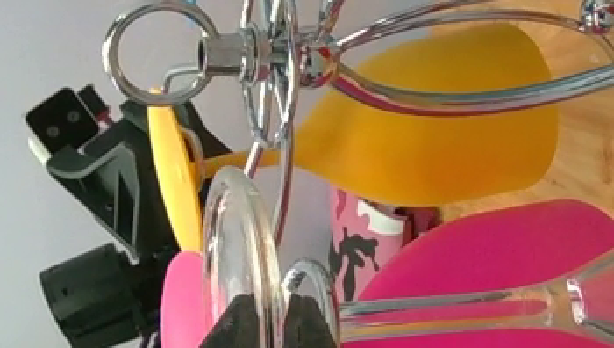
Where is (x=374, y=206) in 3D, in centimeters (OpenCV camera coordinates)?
(7.3, 3.6, 82.2)

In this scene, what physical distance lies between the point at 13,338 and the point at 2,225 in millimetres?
137

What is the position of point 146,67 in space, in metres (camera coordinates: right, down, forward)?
(-0.173, -0.113, 0.817)

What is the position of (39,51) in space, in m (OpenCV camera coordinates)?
(-0.275, -0.124, 0.779)

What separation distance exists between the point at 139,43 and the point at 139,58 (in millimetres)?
17

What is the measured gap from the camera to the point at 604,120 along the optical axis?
0.561m

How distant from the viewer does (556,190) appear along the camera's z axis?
619 millimetres

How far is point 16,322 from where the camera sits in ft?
2.791

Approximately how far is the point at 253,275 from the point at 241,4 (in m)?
0.713

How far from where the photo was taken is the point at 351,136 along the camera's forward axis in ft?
1.084

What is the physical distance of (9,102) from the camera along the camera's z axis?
0.783 m

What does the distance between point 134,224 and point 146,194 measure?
1.06 inches

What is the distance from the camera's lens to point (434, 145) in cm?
33.3

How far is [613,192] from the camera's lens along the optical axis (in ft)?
1.814

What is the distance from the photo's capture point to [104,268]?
54.4 cm

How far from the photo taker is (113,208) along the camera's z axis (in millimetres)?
479
